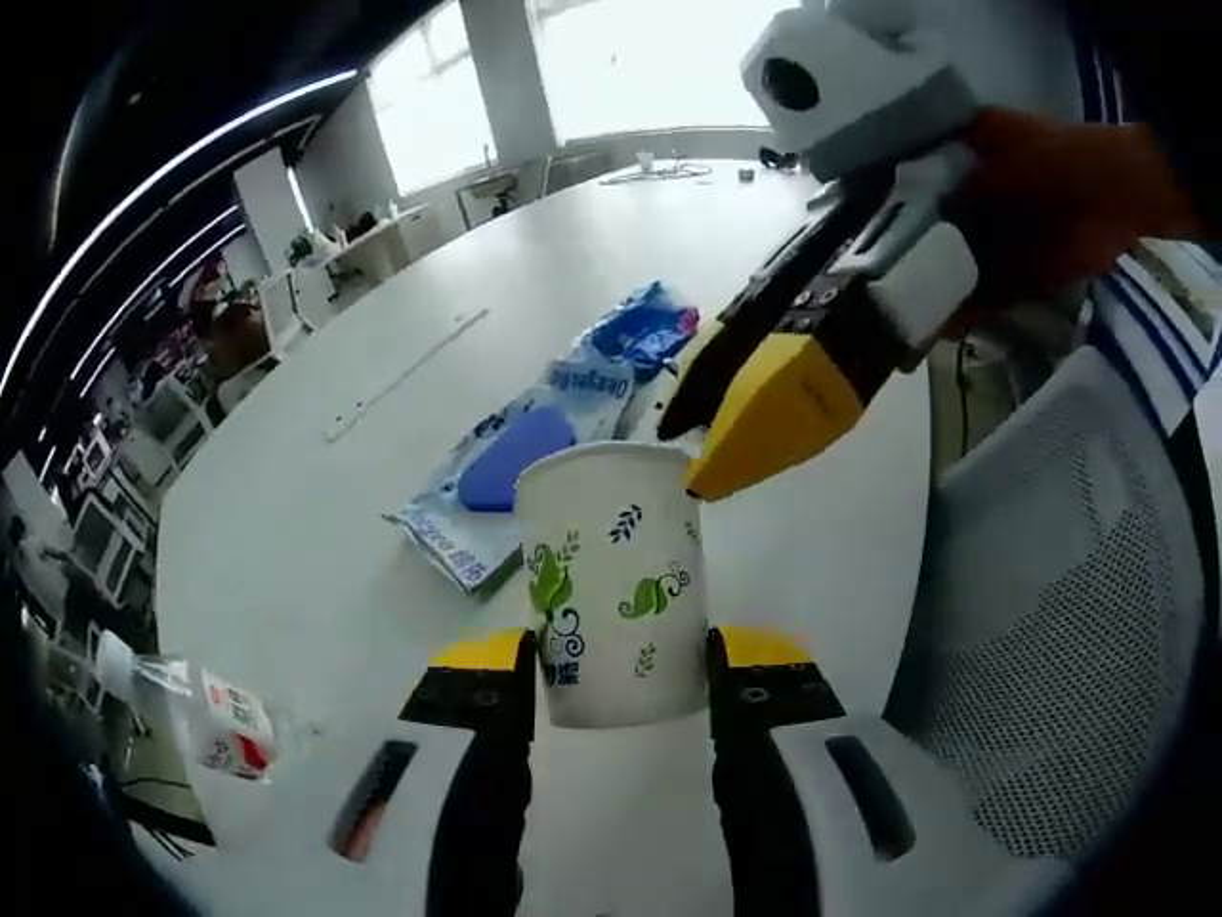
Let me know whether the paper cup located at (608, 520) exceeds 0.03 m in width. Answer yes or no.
Yes.
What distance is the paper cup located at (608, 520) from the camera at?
Looks like 10.4 cm.
